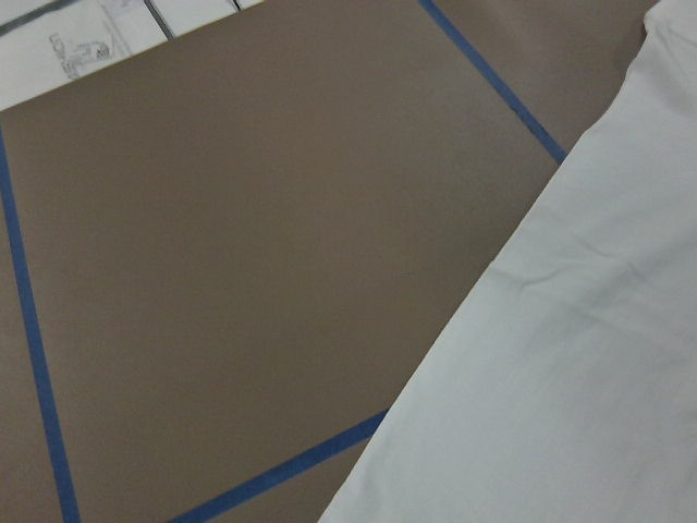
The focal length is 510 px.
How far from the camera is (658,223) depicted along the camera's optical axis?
34.8cm

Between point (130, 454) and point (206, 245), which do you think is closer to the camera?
point (130, 454)

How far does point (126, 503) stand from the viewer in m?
0.311

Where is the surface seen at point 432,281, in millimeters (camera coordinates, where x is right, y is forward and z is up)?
(58, 350, -12)

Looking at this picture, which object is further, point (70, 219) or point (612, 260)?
point (70, 219)

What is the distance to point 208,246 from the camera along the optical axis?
38.1 centimetres

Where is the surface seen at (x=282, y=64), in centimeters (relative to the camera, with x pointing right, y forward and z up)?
(-5.9, 44.9, 17.7)

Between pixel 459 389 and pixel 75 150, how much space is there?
370 millimetres

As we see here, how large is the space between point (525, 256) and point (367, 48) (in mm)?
234

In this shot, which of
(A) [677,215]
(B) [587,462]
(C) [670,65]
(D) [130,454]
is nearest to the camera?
(B) [587,462]

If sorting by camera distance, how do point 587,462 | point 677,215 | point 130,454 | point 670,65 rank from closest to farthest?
point 587,462
point 130,454
point 677,215
point 670,65

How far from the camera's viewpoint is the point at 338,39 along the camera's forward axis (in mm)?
454

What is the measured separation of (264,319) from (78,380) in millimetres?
133

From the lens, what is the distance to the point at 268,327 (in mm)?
350

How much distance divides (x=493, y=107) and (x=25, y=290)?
1.278 ft

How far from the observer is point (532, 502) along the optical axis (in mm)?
286

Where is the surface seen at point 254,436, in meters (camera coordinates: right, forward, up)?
(-0.060, 0.320, -0.109)

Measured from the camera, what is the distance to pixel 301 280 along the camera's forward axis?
14.24 inches

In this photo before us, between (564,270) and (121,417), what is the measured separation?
312 millimetres

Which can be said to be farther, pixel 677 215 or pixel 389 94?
pixel 389 94

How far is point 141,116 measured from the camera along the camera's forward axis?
442 mm

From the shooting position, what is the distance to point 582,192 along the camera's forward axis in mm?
364

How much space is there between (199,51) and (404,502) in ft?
1.356
